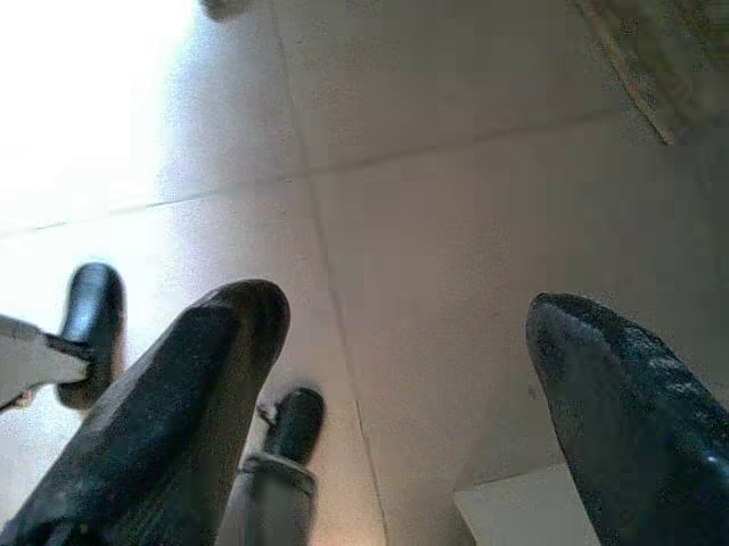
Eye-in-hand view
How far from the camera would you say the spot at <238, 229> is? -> About 25.0 inches
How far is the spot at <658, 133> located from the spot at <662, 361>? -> About 34.8 inches
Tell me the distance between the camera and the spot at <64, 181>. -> About 24.8 inches
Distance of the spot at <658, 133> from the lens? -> About 30.8 inches
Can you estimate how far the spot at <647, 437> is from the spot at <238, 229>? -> About 24.2 inches
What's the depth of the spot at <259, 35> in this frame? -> About 25.5 inches
